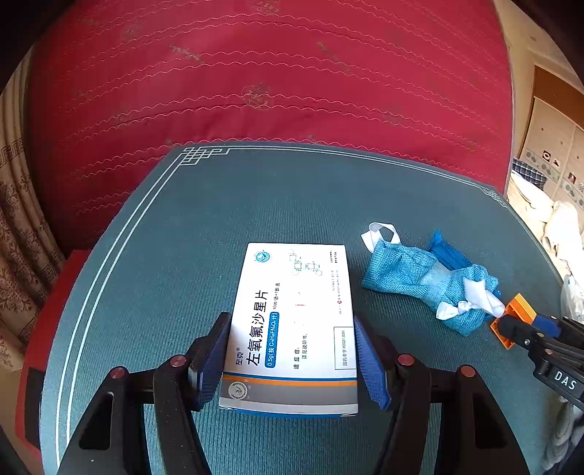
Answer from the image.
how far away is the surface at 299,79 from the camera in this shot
About 362 mm.
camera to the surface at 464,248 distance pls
About 220 mm.
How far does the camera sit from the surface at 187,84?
About 316 mm.
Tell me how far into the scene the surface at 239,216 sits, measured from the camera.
About 214 mm.
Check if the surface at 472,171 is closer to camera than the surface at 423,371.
No.
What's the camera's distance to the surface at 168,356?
About 117 mm.
